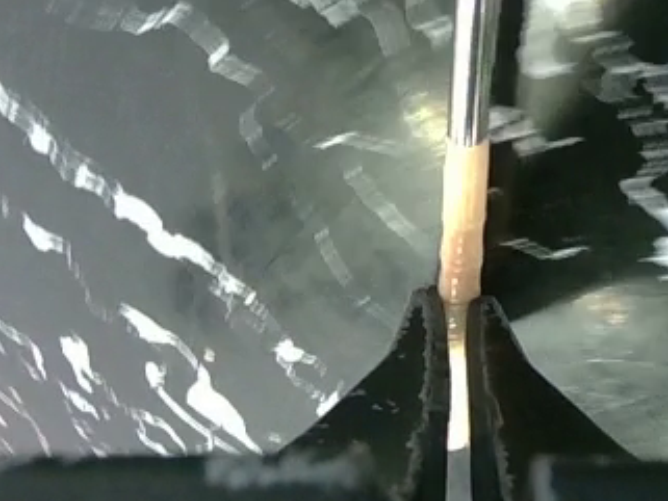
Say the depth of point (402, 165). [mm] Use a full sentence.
The photo places point (402, 165) at a depth of 138 mm.
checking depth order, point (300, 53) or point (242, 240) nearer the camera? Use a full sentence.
From the camera's viewpoint, the closer of point (300, 53) and point (242, 240) is point (300, 53).
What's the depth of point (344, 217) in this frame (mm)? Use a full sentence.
The distance between the lens and point (344, 217) is 154 mm.
